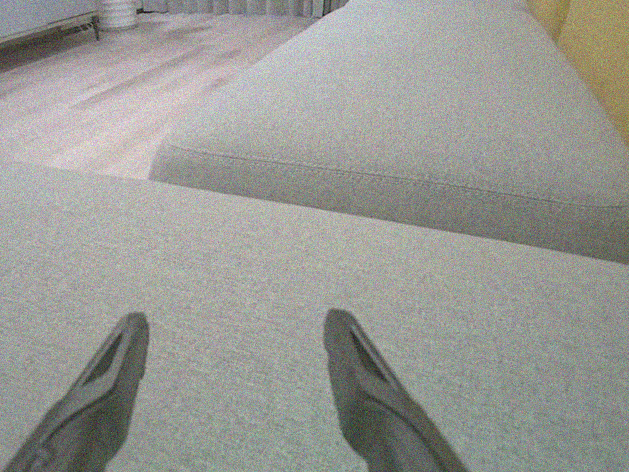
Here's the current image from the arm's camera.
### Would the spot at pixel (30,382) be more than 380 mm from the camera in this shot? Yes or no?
no

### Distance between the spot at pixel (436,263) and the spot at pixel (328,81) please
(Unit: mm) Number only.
425

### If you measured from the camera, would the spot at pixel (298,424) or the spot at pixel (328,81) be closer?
spot at pixel (298,424)

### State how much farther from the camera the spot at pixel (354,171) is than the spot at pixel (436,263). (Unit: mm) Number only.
215

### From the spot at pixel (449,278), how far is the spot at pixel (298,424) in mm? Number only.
135

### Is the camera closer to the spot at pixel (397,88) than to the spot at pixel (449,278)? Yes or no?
no

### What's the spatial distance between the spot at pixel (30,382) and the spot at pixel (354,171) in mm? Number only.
386

